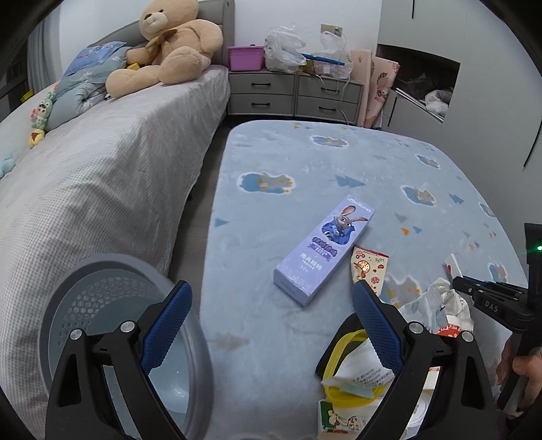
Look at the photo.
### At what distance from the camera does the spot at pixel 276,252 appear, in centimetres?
About 24 centimetres.

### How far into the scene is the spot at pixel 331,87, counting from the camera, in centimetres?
About 114 centimetres.

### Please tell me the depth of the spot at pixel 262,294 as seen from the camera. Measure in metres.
About 0.21 metres.

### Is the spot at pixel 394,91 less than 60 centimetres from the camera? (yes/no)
No.

